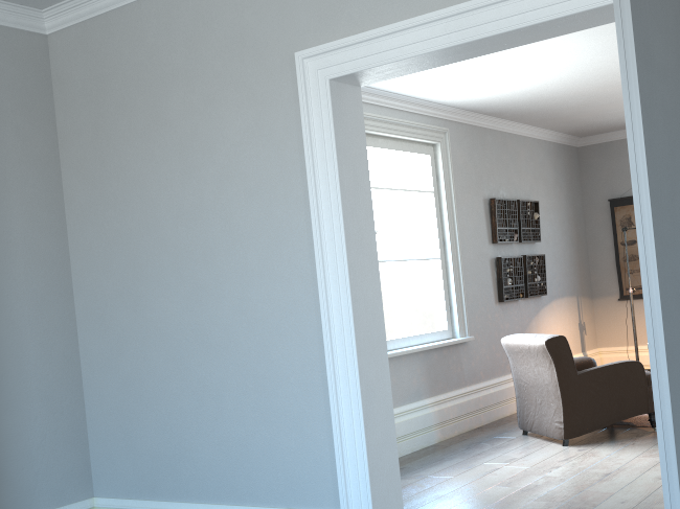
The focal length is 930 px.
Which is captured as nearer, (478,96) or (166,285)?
(166,285)

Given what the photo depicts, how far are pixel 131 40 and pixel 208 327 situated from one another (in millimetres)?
1379

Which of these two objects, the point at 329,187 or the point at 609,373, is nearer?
the point at 329,187

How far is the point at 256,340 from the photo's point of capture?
3926 mm

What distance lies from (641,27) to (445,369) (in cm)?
544

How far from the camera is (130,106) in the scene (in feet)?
14.2

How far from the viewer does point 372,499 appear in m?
3.60

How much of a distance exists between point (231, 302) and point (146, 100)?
3.38 ft

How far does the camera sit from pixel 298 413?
3805 millimetres

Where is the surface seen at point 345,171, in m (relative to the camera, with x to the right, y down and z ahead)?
(0.02, -0.33, 3.69)

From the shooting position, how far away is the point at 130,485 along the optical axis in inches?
173

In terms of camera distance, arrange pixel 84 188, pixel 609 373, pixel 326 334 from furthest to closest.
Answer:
pixel 609 373 → pixel 84 188 → pixel 326 334

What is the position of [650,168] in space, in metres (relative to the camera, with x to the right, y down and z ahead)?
(0.76, -0.21, 2.27)

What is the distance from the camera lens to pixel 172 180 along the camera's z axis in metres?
4.19

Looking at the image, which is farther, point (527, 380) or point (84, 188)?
point (527, 380)

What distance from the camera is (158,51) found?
4222mm

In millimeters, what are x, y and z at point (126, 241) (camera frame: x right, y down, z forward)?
(-1003, -57, 4374)

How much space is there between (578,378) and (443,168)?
7.32 ft

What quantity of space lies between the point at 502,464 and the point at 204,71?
3.42m

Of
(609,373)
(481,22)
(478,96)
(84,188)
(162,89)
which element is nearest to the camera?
(481,22)

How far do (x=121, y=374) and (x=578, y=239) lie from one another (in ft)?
22.9

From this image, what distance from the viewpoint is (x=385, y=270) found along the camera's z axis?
93.2ft

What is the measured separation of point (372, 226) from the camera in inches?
150
